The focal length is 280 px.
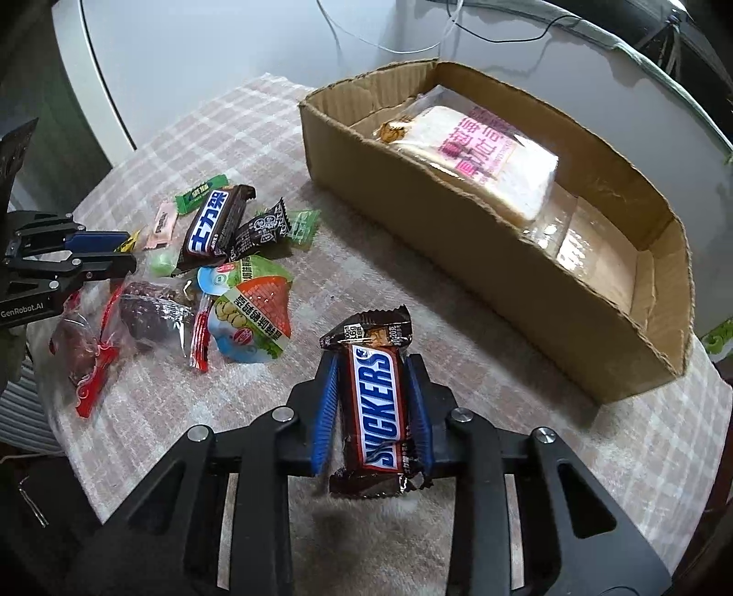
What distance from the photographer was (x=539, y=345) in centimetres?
13.0

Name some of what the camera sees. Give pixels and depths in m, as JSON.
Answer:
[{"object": "cardboard box", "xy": [458, 220], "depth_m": 0.111}, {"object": "wrapped bread slice", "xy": [476, 155], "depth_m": 0.149}, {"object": "jelly cup", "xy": [249, 321], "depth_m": 0.123}]

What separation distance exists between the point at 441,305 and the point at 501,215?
0.062 meters

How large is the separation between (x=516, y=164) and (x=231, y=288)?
179 mm

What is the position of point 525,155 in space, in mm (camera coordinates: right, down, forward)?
(104, -89, 151)

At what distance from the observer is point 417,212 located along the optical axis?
0.129 m

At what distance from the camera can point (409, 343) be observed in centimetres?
12.5

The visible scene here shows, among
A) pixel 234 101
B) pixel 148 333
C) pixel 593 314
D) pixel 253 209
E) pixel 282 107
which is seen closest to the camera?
pixel 593 314

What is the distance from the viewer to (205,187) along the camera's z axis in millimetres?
188

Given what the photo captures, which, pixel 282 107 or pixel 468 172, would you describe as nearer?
pixel 468 172

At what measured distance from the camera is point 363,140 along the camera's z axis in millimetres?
115

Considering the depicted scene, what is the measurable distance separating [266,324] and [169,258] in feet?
0.312

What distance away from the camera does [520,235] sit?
3.58 inches

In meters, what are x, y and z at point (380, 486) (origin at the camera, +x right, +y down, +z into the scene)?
(0.005, 0.071, 0.084)

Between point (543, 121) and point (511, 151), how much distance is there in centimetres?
8.0

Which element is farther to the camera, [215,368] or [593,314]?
[215,368]

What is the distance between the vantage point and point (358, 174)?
0.141m

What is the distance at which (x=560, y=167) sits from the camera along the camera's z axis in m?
0.187
